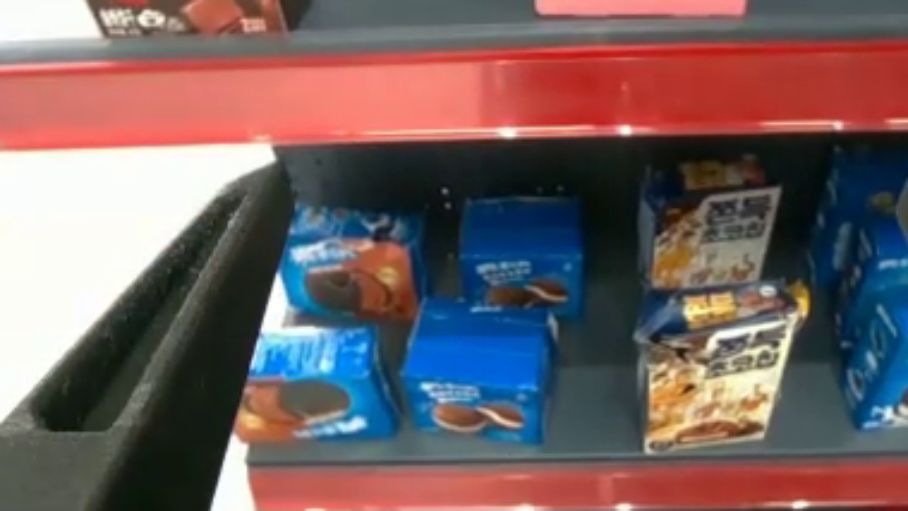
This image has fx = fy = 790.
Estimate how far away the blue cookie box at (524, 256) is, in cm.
67.1
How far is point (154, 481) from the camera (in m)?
0.082
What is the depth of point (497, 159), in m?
0.749
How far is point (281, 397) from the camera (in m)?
0.610
